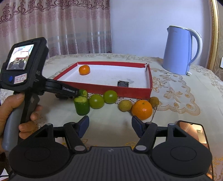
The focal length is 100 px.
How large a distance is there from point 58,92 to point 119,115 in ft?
0.448

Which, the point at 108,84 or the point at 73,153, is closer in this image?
the point at 73,153

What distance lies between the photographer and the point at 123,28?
1127 mm

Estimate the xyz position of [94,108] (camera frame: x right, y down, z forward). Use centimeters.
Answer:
(-3.8, 3.8, 24.4)

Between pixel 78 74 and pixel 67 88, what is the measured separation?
0.232m

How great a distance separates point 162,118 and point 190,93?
18.1 cm

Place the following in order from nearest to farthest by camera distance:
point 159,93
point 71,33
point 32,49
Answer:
point 32,49 < point 159,93 < point 71,33

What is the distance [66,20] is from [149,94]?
1155mm

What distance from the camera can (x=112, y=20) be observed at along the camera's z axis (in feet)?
3.783

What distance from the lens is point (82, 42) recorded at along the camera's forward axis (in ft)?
3.532

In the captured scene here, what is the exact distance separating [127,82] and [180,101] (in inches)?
6.63

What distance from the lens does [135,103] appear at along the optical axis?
213mm

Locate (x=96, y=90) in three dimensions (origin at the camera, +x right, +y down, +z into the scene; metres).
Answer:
(-0.041, -0.006, 0.288)

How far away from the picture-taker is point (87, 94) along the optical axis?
0.887 feet

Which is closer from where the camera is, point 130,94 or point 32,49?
point 32,49

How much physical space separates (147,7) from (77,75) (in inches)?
42.62

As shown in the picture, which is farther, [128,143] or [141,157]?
[128,143]

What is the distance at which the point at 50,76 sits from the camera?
42.5 centimetres

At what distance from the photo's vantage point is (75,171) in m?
0.037

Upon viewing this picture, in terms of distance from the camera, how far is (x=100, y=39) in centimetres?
126.9

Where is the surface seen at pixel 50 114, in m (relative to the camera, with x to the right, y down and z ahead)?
(-0.150, 0.055, 0.224)

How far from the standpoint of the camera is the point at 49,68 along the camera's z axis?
0.527 metres

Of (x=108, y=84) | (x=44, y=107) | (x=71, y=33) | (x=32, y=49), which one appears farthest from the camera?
(x=71, y=33)
